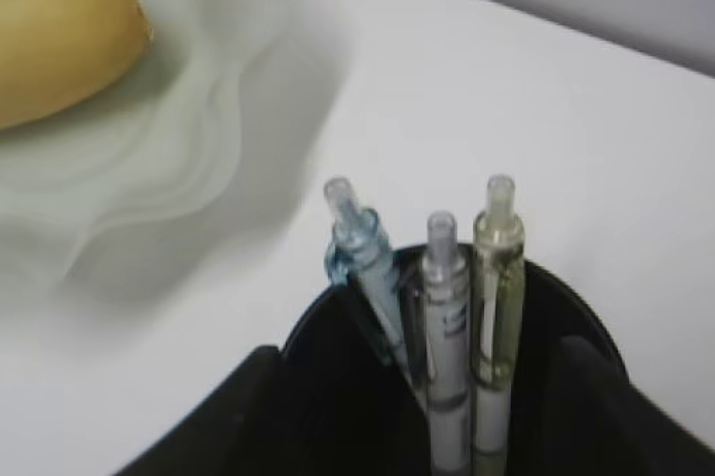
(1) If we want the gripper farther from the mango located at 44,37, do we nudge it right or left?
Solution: right
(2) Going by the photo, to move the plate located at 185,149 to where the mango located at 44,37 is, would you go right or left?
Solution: left
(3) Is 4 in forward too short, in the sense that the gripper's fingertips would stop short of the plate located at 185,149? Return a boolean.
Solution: true
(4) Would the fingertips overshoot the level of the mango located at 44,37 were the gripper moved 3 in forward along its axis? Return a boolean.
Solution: false
